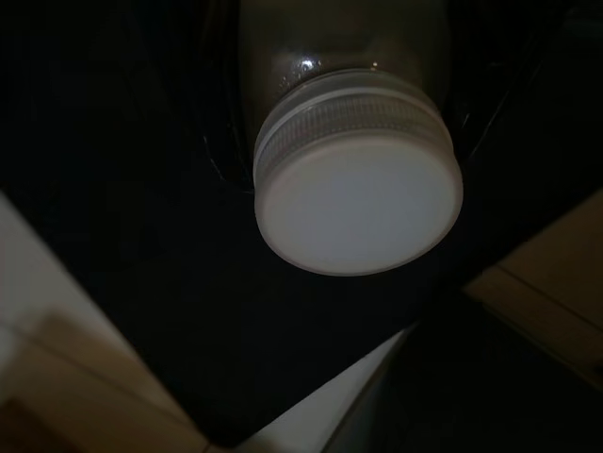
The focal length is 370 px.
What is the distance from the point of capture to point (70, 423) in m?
0.807

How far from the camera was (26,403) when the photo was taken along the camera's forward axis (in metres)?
0.808

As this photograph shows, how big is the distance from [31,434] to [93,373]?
184 millimetres

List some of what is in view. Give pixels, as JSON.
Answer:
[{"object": "white-capped jar", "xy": [359, 174]}]

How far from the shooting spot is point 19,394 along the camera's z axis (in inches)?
31.76

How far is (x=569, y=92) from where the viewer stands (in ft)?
2.216

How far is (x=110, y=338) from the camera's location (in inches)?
29.44

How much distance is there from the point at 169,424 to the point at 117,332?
0.723 feet

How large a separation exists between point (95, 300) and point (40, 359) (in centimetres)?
21.2

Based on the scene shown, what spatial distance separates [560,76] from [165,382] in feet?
3.120

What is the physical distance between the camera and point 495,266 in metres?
0.684

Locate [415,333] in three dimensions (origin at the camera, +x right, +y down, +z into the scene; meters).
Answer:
(0.209, 0.184, 0.679)

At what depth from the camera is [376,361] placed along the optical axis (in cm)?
70.0

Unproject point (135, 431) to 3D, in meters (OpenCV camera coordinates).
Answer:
(-0.353, 0.424, 0.788)

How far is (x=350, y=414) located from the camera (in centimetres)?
70.6
